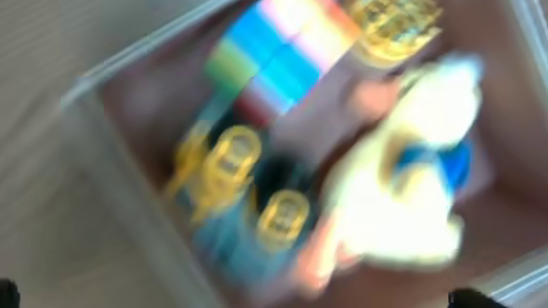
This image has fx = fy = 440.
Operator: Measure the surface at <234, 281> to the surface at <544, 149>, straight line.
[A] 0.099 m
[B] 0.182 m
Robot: B
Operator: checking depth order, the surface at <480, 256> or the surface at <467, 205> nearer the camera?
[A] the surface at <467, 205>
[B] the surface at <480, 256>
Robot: B
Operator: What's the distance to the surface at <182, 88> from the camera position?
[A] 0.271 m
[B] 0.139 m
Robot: A
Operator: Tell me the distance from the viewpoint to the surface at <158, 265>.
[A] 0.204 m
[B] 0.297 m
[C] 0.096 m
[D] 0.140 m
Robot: B
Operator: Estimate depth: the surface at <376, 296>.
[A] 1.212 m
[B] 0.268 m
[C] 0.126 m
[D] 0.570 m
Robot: B
